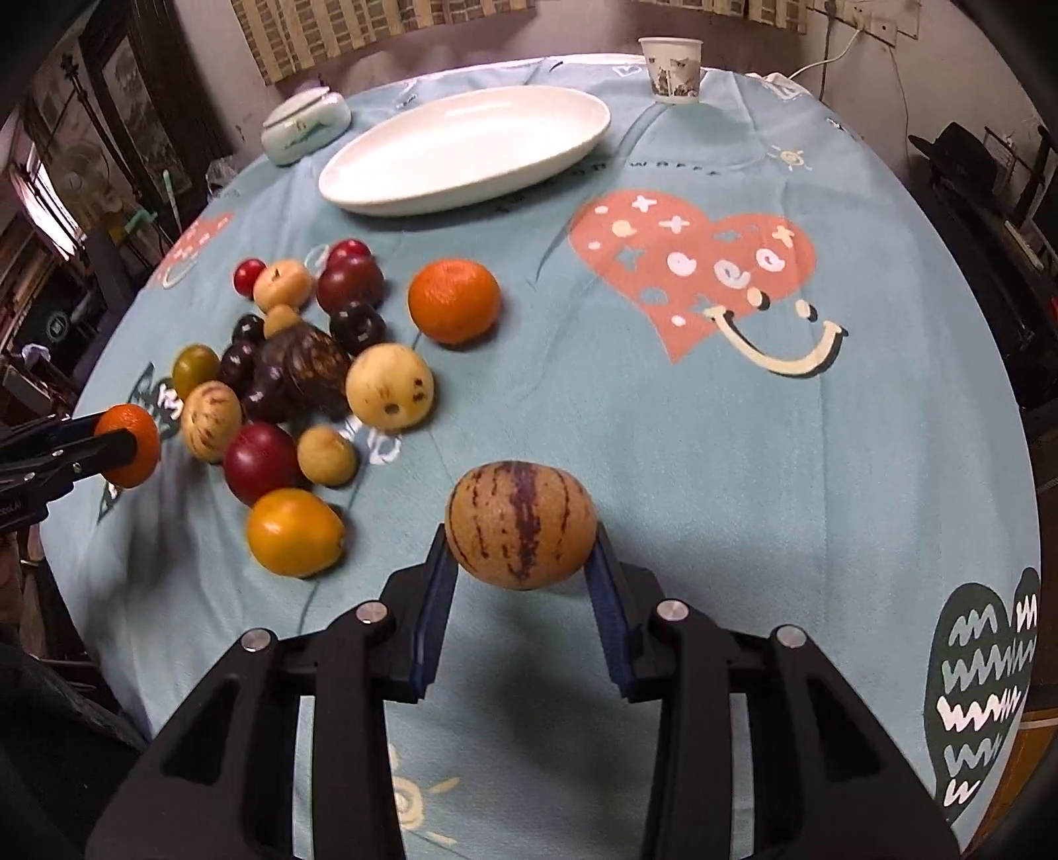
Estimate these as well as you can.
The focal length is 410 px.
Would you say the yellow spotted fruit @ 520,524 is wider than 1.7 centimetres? Yes
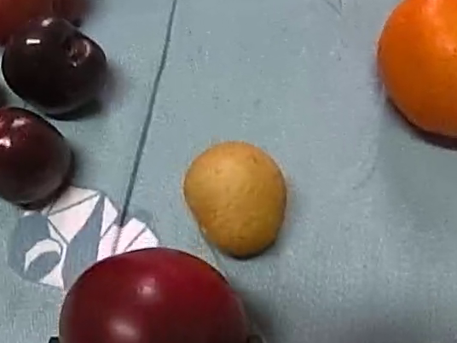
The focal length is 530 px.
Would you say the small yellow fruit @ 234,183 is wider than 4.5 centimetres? No
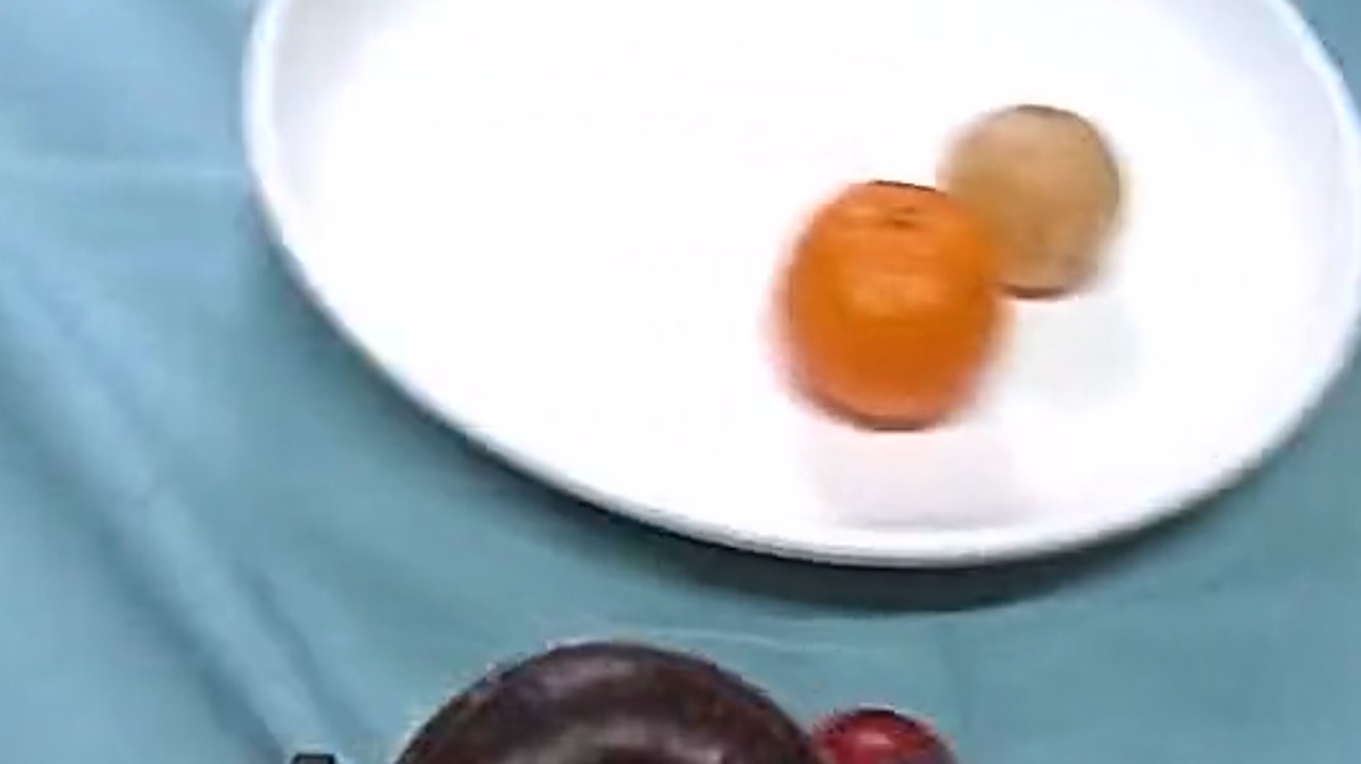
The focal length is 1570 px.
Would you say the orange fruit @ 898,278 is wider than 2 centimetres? Yes
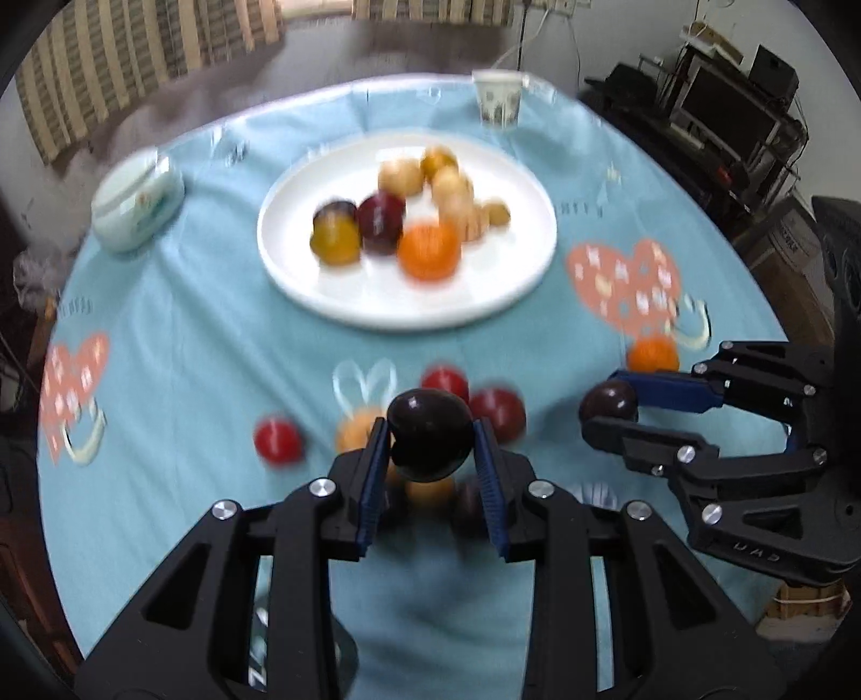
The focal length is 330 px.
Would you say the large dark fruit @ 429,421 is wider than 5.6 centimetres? No
